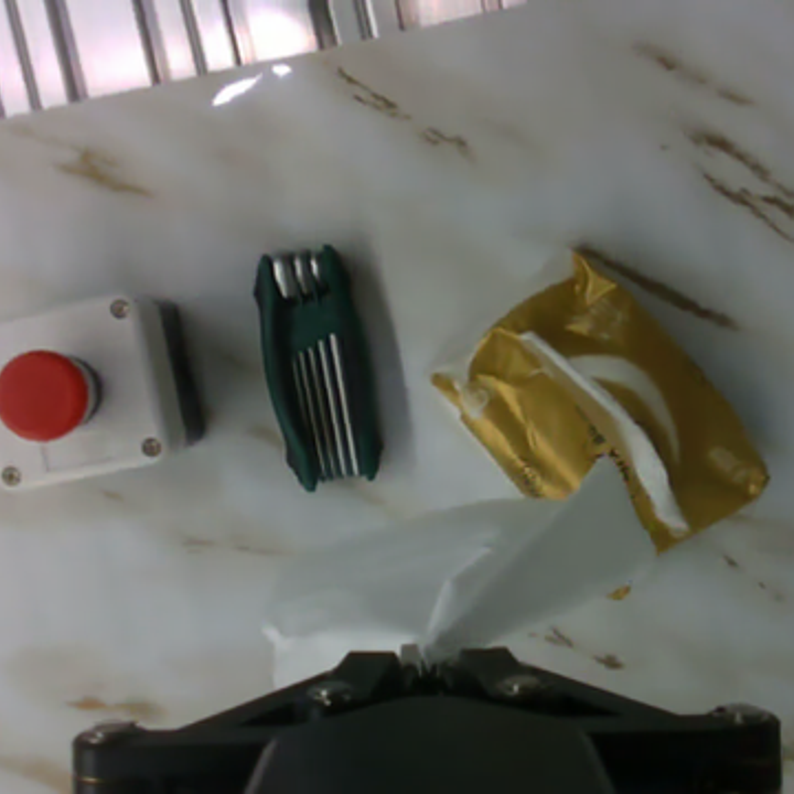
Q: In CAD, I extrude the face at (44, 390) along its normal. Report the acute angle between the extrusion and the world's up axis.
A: About 1°.
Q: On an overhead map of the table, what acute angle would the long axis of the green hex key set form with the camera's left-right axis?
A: About 82°.
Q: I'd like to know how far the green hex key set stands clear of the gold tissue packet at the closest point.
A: About 29 mm.
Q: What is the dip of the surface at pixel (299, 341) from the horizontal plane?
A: About 8°.
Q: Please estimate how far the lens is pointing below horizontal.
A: About 86°.
